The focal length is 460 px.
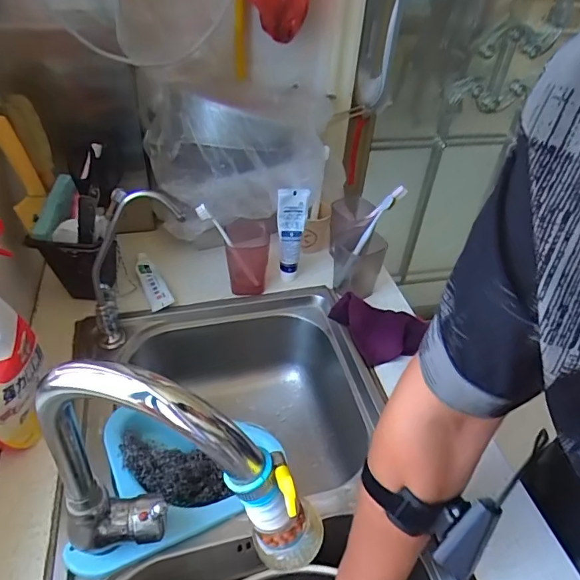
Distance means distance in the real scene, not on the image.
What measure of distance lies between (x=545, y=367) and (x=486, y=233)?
3.86 inches

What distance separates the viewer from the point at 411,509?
402mm

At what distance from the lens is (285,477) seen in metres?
0.25

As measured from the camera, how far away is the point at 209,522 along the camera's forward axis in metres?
0.50

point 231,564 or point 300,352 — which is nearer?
point 231,564

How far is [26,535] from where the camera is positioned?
47.9cm

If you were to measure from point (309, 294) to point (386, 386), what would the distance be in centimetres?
20.8

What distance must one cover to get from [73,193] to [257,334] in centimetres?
35.5

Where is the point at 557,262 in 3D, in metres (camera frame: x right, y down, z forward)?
(0.153, -0.016, 0.263)

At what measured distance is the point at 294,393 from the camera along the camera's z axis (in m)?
0.83

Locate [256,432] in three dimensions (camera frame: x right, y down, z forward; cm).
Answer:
(-4.4, 18.5, 60.0)

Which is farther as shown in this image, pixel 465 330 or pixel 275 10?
pixel 275 10

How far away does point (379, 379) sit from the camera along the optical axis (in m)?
0.67

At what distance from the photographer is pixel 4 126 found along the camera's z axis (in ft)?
1.95

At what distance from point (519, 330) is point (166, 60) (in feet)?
2.13

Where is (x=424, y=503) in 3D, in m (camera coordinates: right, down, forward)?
(0.118, 0.188, 0.403)

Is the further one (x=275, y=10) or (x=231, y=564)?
(x=275, y=10)

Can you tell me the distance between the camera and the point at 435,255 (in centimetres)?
167.8

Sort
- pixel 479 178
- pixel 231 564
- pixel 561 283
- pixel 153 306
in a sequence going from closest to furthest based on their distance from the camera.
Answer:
pixel 561 283, pixel 231 564, pixel 153 306, pixel 479 178

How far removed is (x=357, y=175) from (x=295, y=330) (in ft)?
2.04

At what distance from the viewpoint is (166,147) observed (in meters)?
0.75

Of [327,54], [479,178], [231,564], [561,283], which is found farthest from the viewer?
[479,178]

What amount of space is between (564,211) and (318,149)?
0.63 meters
